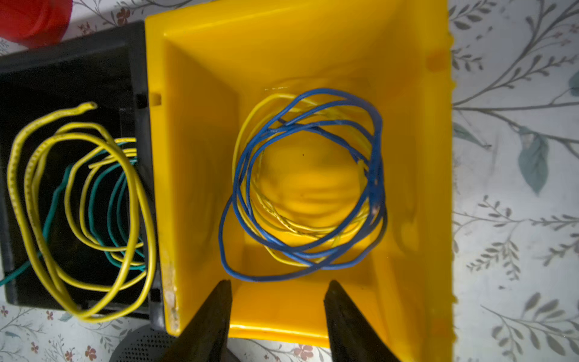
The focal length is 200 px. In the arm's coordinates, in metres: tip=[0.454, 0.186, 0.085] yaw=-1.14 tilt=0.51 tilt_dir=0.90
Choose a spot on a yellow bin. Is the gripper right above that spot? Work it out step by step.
Yellow bin: pixel (194, 157)
Going straight down, the gripper lands at: (297, 243)
Error right in the picture ≈ -0.045 m
Error up in the picture ≈ 0.059 m
Picture right, in the arm's axes = (cos(yaw), sin(yaw)) = (cos(-1.14), sin(-1.14)) = (0.418, -0.909)
Picture up, in the arm's axes = (-sin(yaw), cos(yaw)) = (0.909, 0.418)
Move = error right × picture right + error up × picture up = -0.045 × (0.418, -0.909) + 0.059 × (0.909, 0.418) = (0.035, 0.066) m
Goal = tip + move = (0.454, 0.186) + (0.035, 0.066) = (0.489, 0.252) m
Length of the move = √(0.035² + 0.066²) = 0.075 m
Lined up (within 0.02 m)? 0.075 ≥ 0.02, so no
